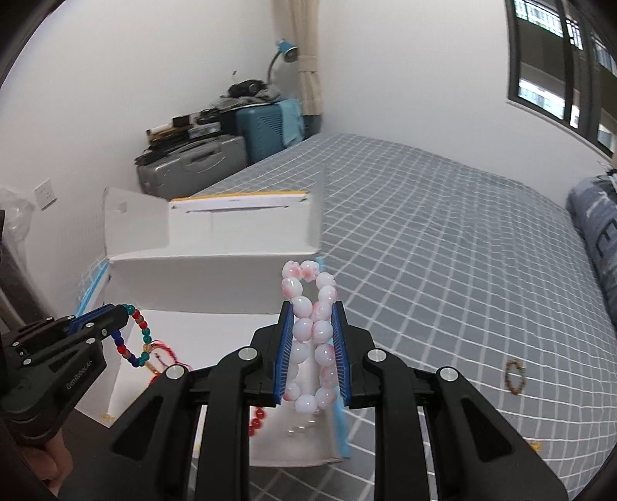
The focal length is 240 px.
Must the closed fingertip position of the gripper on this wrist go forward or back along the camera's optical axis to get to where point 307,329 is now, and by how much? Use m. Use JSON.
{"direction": "back", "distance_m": 0.020}

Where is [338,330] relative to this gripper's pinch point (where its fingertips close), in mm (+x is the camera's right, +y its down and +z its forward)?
(8, -4, -38)

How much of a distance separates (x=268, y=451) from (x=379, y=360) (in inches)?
9.64

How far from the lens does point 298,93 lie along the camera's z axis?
1.059m

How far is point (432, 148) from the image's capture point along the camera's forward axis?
0.976 m

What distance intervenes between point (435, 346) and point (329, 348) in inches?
11.36

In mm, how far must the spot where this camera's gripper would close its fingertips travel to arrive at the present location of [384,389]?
74

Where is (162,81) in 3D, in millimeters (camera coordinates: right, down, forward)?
(-656, -725, 663)

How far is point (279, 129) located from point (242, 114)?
205 mm

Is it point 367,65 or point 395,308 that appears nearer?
point 395,308

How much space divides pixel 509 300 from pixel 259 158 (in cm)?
105.8

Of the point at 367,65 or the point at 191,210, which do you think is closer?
the point at 191,210

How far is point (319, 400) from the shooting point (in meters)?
0.095

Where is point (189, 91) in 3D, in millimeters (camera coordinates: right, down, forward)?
(-575, -728, 795)

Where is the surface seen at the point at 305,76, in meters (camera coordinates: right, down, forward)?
(-0.050, -0.886, 0.973)

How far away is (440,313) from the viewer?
1.186ft

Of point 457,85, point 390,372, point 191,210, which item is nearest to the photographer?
point 390,372

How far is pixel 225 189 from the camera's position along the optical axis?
0.756 m

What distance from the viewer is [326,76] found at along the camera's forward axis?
1.033 meters

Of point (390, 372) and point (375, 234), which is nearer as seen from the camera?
point (390, 372)

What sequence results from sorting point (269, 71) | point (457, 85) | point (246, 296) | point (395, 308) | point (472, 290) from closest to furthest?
point (246, 296) → point (395, 308) → point (472, 290) → point (457, 85) → point (269, 71)

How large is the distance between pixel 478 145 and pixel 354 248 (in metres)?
0.887

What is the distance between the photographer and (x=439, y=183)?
2.641 ft

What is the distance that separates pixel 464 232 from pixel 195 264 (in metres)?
0.656

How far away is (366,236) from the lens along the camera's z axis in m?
0.549

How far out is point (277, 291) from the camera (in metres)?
0.327

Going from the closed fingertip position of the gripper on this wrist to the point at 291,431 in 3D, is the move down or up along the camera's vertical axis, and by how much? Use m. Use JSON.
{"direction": "down", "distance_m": 0.176}
